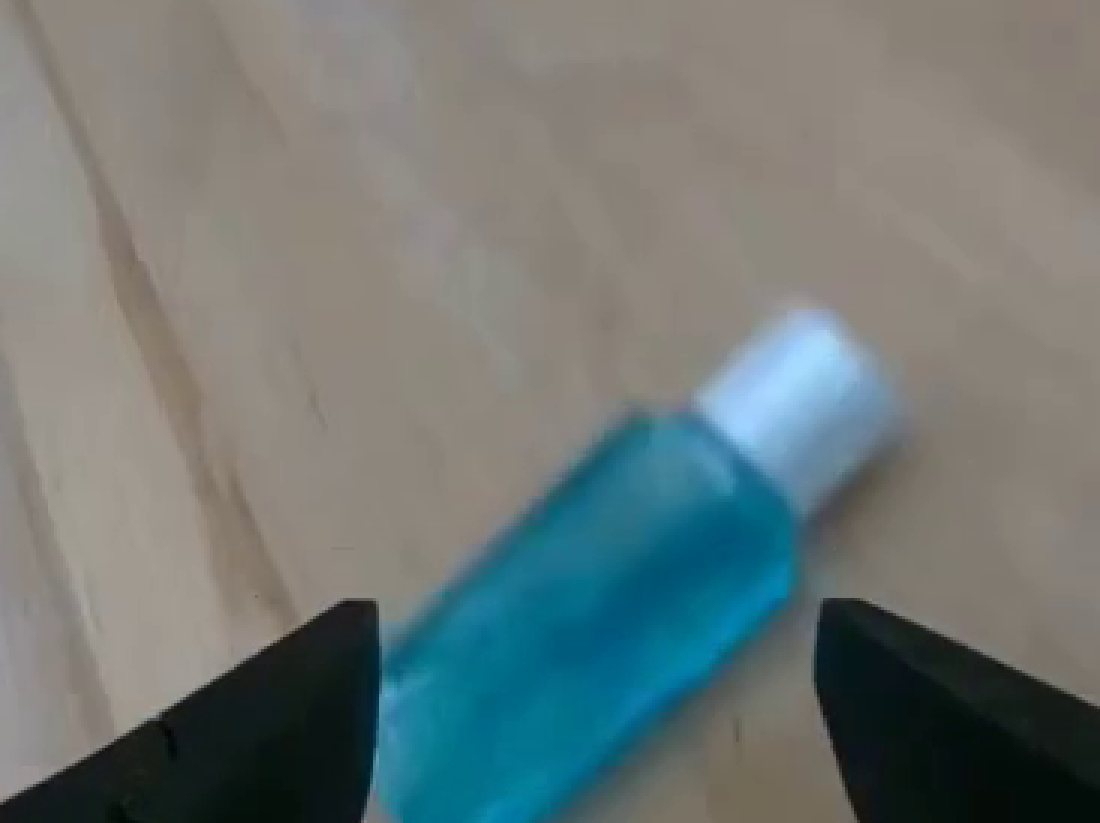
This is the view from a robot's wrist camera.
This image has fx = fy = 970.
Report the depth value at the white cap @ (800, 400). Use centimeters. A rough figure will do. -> around 14 centimeters
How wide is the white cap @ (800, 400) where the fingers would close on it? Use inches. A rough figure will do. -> around 1 inch
